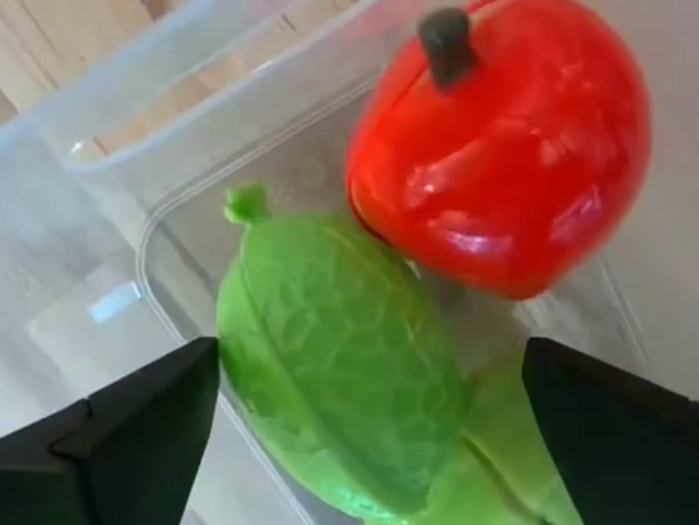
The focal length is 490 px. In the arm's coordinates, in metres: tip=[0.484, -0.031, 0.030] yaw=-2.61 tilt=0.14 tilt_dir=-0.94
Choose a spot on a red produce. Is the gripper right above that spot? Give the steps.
Red produce: pixel (502, 137)
Spot straight below the gripper: (383, 363)
Gap right in the image: about 0.020 m
Gap up in the image: about 0.048 m
Image right, in the arm's axes = (cos(yaw), sin(yaw)) = (cos(-2.61), sin(-2.61)) = (-0.862, -0.507)
Image up, in the arm's axes = (-sin(yaw), cos(yaw)) = (0.507, -0.862)
Move = gap right * image right + gap up * image up = 0.020 * (-0.862, -0.507) + 0.048 * (0.507, -0.862) = (0.007, -0.052) m
New position = tip + move = (0.484, -0.031) + (0.007, -0.052) = (0.491, -0.083) m
Distance to move = sqrt(0.007^2 + (-0.052)^2) = 0.052 m
Lined up (within 0.02 m)? 0.052 >= 0.02, so no
